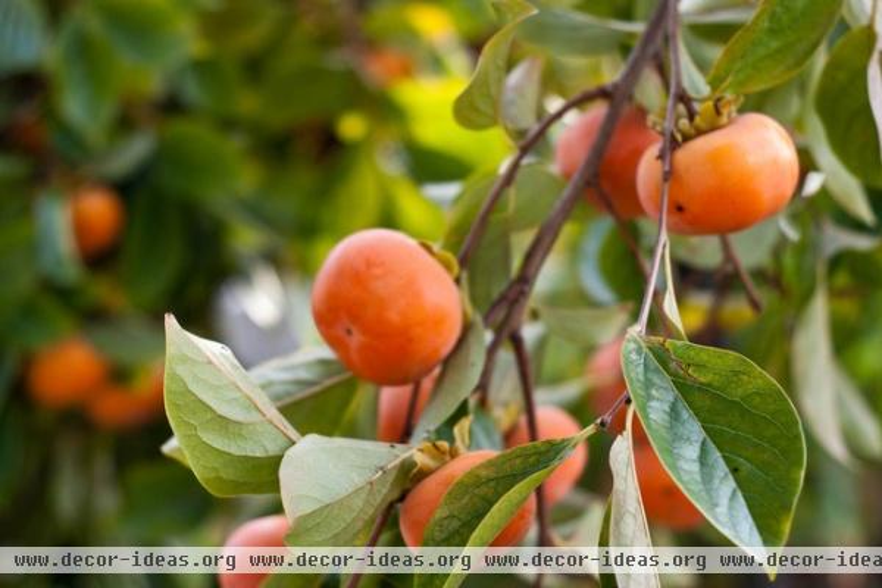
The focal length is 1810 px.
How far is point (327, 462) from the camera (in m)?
0.785
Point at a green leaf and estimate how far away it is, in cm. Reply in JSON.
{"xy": [719, 437], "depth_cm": 72.8}
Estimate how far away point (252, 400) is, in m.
0.797
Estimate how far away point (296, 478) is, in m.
0.771
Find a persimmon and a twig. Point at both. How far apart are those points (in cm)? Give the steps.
Persimmon: pixel (723, 177), depth ≈ 78.0 cm
Twig: pixel (529, 425), depth ≈ 86.8 cm
Difference across the image ≈ 13.8 cm
Depth difference = 86.8 - 78.0 = 8.8 cm
Distance = √(difference across the image² + depth difference²) = √(13.8² + 8.8²) = 16.4 cm
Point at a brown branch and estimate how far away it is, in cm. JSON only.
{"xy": [516, 166], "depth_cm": 87.8}
